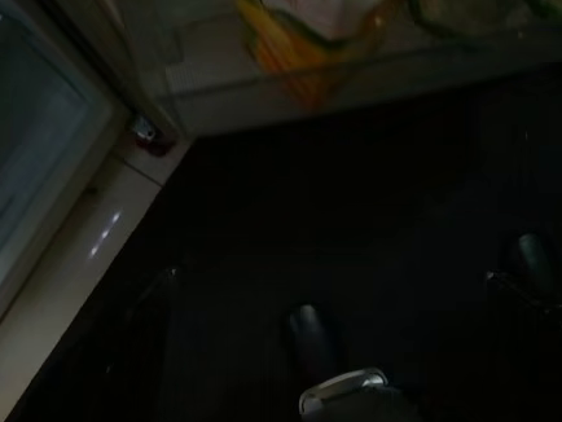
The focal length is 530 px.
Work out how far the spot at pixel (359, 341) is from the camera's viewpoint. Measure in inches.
23.2 inches.
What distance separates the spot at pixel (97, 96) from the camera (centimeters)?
51.5 centimeters.
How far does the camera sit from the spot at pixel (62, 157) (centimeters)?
54.2 centimeters.
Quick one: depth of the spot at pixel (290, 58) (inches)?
11.6 inches.
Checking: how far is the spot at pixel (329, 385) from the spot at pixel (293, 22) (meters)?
0.209 meters.
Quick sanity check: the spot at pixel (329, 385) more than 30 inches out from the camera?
No.
